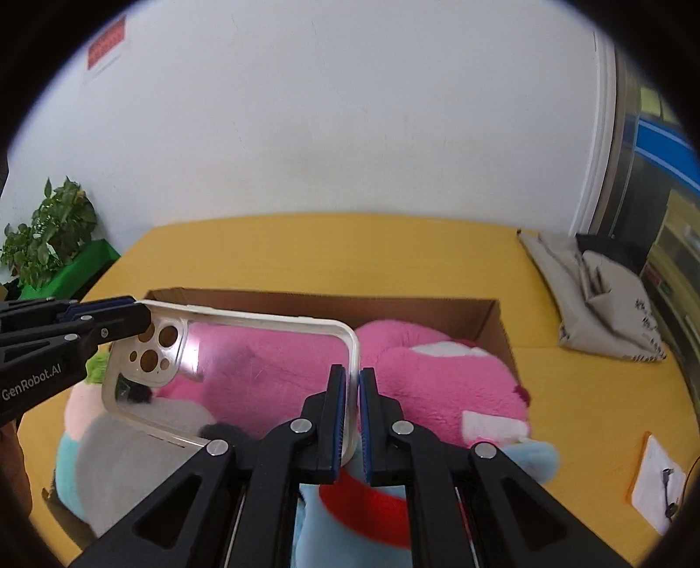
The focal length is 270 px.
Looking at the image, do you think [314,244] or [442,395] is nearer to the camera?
[442,395]

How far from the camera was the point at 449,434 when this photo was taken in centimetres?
13.8

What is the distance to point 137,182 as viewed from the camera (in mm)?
585

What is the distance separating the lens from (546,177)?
49.1 cm

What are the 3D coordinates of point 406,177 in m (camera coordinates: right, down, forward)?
(0.125, -0.291, 0.565)

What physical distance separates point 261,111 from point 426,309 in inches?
22.12

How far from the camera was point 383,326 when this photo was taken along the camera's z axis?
0.253 m

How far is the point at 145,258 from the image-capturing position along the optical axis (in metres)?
0.549

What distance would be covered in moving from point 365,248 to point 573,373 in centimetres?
42.6

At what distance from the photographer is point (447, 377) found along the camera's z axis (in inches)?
6.32

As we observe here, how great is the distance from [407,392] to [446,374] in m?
0.028

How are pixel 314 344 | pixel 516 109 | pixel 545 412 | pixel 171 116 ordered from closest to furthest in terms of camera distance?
pixel 314 344, pixel 545 412, pixel 516 109, pixel 171 116

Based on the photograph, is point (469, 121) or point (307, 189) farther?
point (307, 189)

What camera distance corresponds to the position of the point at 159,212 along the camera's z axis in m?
0.662

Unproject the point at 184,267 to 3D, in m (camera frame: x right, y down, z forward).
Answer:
(-0.364, -0.079, 0.500)

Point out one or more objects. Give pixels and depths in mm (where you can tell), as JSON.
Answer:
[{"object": "white packet", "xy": [656, 480]}, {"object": "grey-teal plush", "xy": [109, 458]}, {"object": "box", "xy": [393, 306], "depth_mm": 278}, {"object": "red band", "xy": [372, 502]}, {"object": "beige canvas bag", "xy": [603, 306]}, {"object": "big pink plush toy", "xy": [437, 385], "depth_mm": 158}]

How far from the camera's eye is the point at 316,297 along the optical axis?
0.927ft

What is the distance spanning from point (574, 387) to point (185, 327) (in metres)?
0.435
